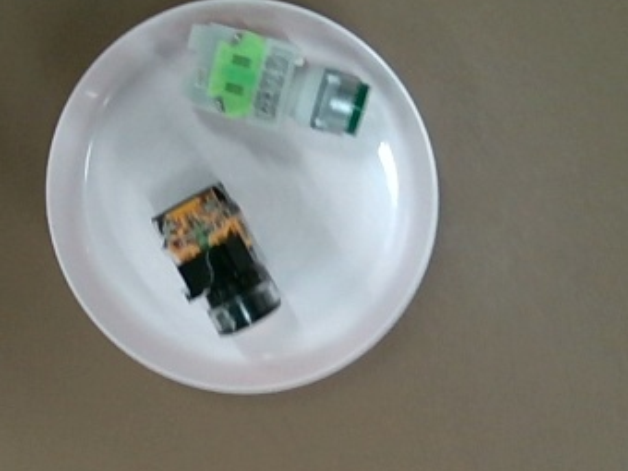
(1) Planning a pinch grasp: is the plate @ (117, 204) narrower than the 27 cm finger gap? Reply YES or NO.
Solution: YES.
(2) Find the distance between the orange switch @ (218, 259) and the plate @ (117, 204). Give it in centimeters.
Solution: 6.5 cm.
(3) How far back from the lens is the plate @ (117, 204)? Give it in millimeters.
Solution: 356 mm.
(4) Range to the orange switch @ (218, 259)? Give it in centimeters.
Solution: 32.9 cm.
